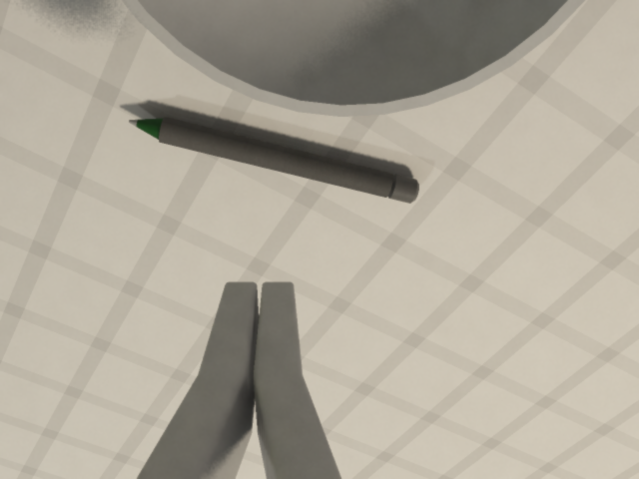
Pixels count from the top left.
fingertip approach offset of the surface at 249,35 (cm)	5.1
the surface at 94,133 left-right relation to gripper	left
the pen distance from fingertips (cm)	6.1
depth of the surface at 94,133 (cm)	18.1
sideways offset of the surface at 249,35 from fingertips (cm)	left: 0.4
